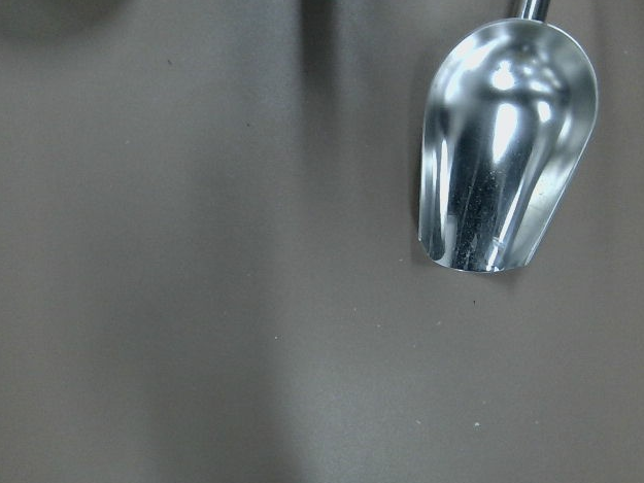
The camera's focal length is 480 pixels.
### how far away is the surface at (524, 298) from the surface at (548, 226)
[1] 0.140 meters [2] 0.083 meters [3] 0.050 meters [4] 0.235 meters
[3] 0.050 meters

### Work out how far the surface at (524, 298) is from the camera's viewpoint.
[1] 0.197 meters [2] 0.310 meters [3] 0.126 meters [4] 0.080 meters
[2] 0.310 meters

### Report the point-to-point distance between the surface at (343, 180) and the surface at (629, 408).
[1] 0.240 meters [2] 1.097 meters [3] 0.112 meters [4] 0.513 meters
[1] 0.240 meters

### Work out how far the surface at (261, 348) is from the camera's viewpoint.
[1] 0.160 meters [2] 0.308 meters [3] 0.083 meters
[2] 0.308 meters

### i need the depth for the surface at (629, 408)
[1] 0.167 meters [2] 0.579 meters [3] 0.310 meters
[3] 0.310 meters

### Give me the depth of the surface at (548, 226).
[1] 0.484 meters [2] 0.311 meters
[2] 0.311 meters

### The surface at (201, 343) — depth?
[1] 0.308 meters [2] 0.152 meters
[1] 0.308 meters

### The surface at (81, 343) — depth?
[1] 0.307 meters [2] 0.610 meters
[1] 0.307 meters

